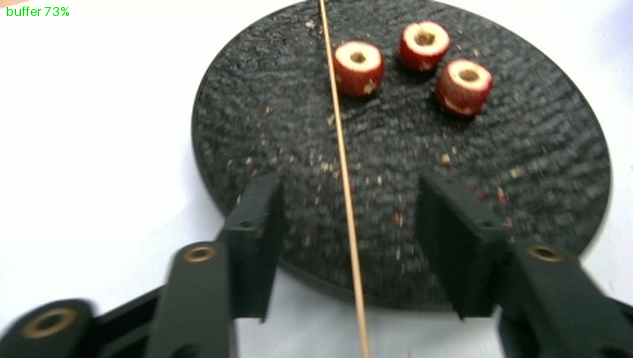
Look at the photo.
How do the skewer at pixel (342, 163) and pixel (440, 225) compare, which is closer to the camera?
pixel (440, 225)
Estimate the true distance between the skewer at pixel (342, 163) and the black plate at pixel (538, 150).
approx. 4.0 in
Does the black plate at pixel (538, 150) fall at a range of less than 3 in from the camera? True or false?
false
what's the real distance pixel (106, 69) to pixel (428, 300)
approx. 9.0 in
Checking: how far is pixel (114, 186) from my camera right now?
approx. 6.4 in
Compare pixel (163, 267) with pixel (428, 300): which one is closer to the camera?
pixel (428, 300)
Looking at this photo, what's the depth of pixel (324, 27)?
approx. 8.2 in
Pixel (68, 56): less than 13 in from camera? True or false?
true
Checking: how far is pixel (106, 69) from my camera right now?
approx. 8.1 in
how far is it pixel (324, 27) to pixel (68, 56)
approx. 6.7 in
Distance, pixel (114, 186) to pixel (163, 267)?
approx. 2.1 in
